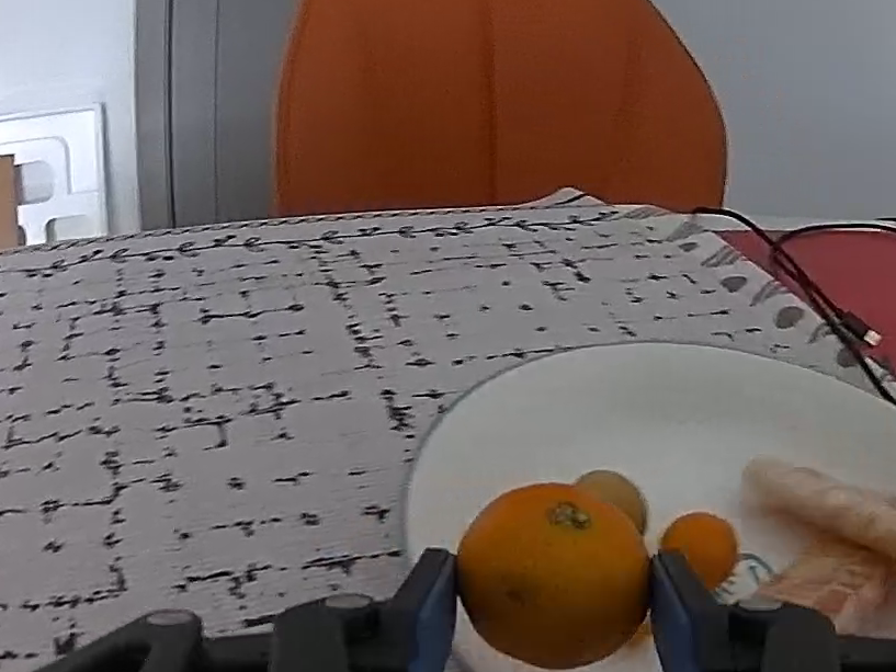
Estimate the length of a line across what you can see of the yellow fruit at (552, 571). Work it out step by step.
True size ≈ 3.1 cm
Opposite edges: (552, 483), (552, 668)
Size in pixels = 668 − 483 = 185 px
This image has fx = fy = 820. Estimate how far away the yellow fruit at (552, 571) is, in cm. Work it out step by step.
Depth = focal length × true size / size in pixels = 820 × 3.1 / 185 = 13.7 cm
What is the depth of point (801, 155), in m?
1.117
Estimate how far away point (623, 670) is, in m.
0.219
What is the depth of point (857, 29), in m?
0.976
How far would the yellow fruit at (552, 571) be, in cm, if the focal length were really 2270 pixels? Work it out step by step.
Depth = focal length × true size / size in pixels = 2270 × 3.1 / 185 = 38.0 cm
